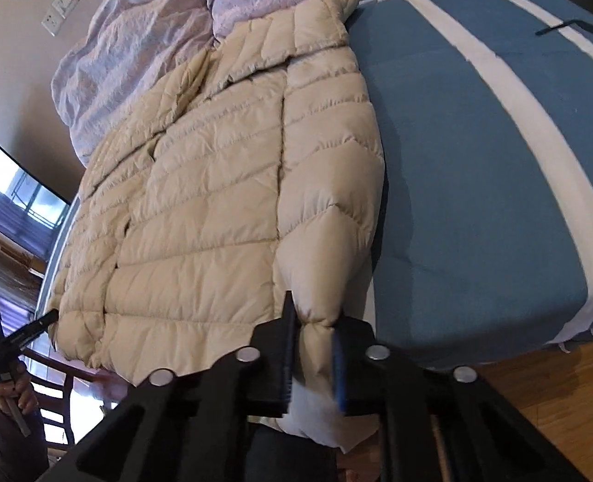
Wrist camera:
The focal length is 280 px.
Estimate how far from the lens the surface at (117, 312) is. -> ~22.3 centimeters
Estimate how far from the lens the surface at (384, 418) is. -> ~5.6 centimeters
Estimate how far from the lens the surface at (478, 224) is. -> ~13.2 centimeters
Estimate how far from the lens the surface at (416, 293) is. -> ~13.7 centimeters
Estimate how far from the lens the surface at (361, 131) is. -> ~15.8 centimeters
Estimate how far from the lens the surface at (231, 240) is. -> ~17.9 centimeters
